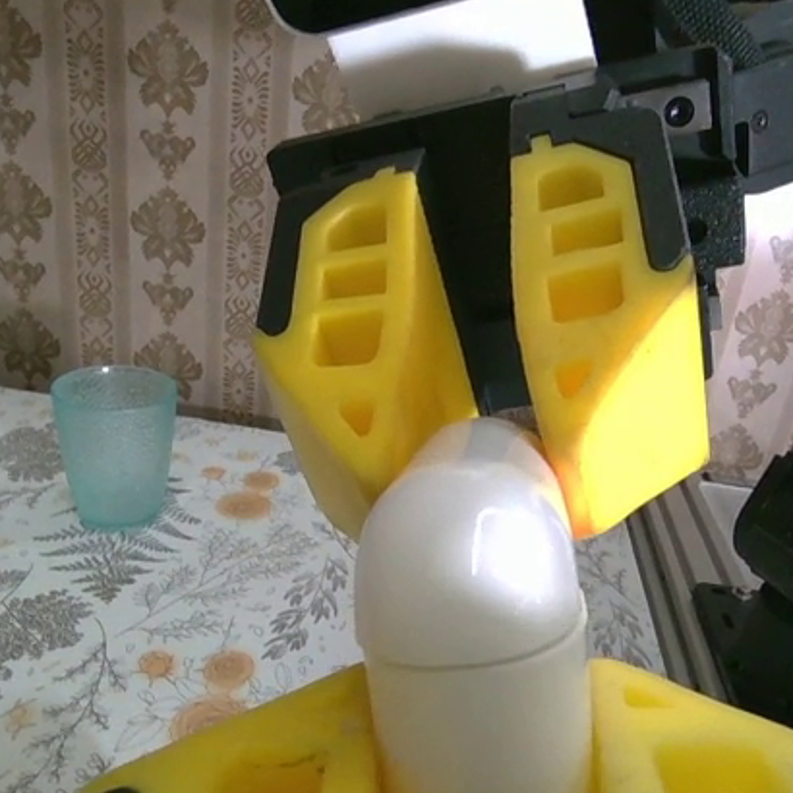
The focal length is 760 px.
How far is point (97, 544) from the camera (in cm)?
50.2
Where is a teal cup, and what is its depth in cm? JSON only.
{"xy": [113, 411], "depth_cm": 46.9}
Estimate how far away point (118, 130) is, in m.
0.65
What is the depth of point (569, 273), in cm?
10.7
